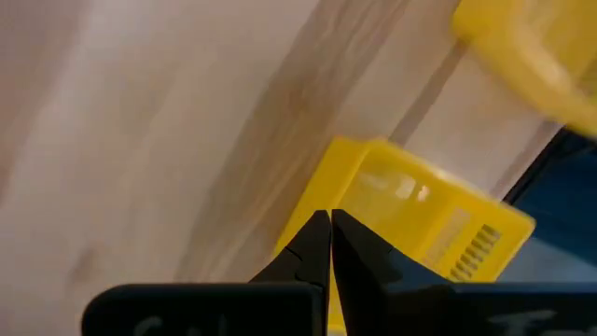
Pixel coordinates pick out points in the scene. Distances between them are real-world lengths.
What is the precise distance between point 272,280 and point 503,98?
0.245 m

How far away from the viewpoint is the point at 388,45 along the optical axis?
0.185m

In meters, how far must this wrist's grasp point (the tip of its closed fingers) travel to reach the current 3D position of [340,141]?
0.093

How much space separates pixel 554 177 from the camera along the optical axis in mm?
273

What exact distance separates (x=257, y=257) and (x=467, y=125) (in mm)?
186

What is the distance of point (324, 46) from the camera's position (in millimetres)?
174

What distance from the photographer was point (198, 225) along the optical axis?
0.638 ft

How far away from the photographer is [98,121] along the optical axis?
0.155 m

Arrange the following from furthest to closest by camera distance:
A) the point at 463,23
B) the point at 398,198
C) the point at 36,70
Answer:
the point at 398,198 > the point at 463,23 > the point at 36,70

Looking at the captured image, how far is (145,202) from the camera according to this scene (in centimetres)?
17.8

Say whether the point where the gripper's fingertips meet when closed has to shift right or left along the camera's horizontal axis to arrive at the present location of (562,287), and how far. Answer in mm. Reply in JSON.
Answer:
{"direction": "right", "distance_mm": 21}

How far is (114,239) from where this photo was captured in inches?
7.14

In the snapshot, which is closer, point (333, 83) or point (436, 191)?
point (333, 83)

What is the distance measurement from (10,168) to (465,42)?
274mm

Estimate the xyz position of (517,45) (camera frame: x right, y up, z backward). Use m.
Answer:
(0.105, 0.062, -0.146)

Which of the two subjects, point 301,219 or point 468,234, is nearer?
point 301,219

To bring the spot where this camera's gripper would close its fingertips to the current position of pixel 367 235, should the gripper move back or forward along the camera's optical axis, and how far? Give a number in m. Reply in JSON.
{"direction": "back", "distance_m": 0.027}

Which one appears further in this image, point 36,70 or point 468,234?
point 468,234

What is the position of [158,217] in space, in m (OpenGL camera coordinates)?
(-0.088, -0.029, -0.184)

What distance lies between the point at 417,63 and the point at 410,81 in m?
0.012

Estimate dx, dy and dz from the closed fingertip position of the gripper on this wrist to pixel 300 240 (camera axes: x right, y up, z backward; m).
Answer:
(-0.010, 0.001, 0.030)

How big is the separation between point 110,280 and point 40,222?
54 millimetres

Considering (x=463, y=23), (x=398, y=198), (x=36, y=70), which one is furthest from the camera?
(x=398, y=198)

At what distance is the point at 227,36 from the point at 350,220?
11.9 cm

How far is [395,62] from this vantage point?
19.1cm

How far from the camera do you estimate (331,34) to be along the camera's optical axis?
0.173 meters

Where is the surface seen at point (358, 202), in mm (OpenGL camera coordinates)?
(42, -23, -221)
